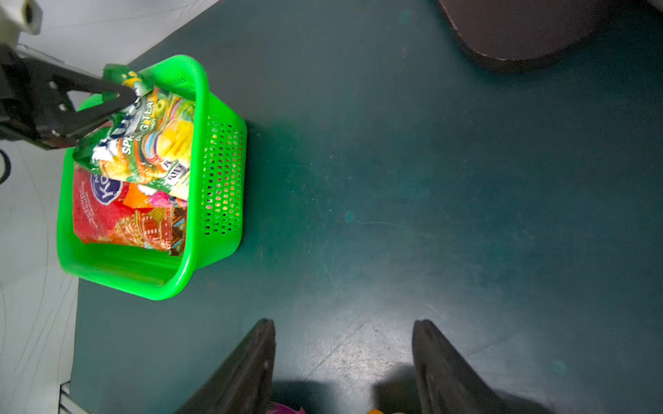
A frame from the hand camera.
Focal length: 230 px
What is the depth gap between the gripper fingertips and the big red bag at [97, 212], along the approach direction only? About 24.6cm along the axis.
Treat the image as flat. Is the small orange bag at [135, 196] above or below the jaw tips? In the image, the small orange bag at [135, 196] is above the jaw tips.
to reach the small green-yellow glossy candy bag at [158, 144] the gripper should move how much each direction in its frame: The small green-yellow glossy candy bag at [158, 144] is 21.1cm left, 2.5cm up and 20.8cm forward.
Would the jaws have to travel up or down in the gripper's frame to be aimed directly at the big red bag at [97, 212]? In the end effector's frame, pointing straight at the big red bag at [97, 212] requires the gripper to move down.
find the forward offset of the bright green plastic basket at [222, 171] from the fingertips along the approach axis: The bright green plastic basket at [222, 171] is 21.7cm ahead.
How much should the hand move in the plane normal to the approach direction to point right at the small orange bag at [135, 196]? In the gripper's own frame, pointing the fingers straight at the small orange bag at [135, 196] calls for a shift of 29.1cm left and 5.2cm down.
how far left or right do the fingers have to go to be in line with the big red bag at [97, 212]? Estimate: 36.6cm left.
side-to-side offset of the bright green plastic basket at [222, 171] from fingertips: Looks like 14.5cm left.
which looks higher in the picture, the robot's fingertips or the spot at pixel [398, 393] In the picture, the robot's fingertips appear higher than the spot at pixel [398, 393].
